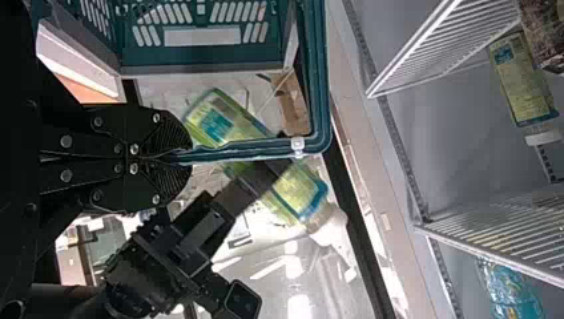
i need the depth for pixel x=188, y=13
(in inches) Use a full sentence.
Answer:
The distance between the lens and pixel x=188, y=13 is 15.0 inches.
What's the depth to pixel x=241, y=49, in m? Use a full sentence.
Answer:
In this image, the depth of pixel x=241, y=49 is roughly 0.395 meters.
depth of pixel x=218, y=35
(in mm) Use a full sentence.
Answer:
Pixel x=218, y=35 lies at roughly 391 millimeters from the camera.
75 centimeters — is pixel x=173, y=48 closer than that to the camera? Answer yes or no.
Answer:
Yes
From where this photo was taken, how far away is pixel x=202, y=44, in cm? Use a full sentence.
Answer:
Pixel x=202, y=44 lies at roughly 38.7 centimeters from the camera.
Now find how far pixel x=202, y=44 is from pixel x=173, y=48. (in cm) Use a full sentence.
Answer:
From pixel x=173, y=48 to pixel x=202, y=44 it is 4.0 centimeters.
